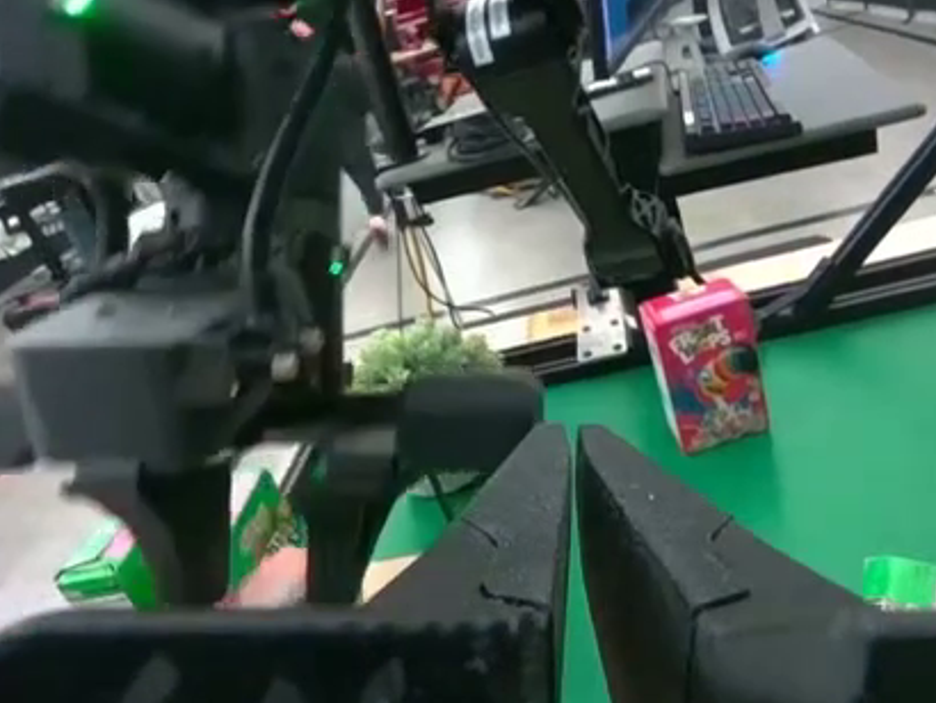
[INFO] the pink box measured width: 77 millimetres
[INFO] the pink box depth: 541 millimetres
